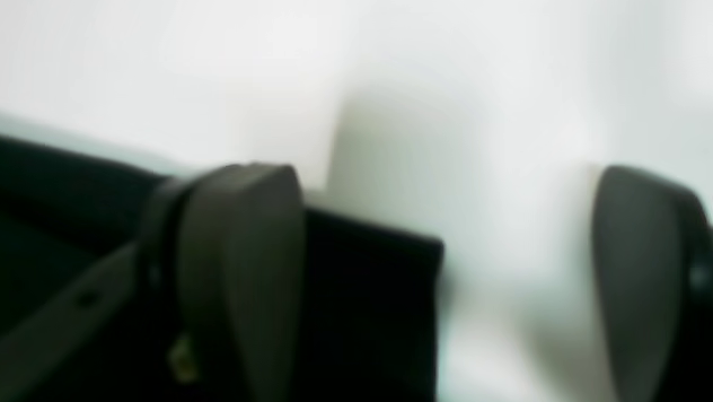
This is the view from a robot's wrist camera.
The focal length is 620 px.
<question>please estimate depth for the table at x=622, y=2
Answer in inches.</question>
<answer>The camera is 5 inches from the table at x=622, y=2.</answer>
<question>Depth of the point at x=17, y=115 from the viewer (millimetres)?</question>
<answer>The camera is 210 millimetres from the point at x=17, y=115.</answer>
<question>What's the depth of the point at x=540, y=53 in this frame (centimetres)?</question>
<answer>14 centimetres.</answer>
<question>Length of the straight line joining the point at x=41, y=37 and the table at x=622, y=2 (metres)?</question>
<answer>0.17 metres</answer>
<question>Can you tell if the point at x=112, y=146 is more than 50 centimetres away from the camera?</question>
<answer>No</answer>
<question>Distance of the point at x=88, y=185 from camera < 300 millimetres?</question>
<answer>Yes</answer>
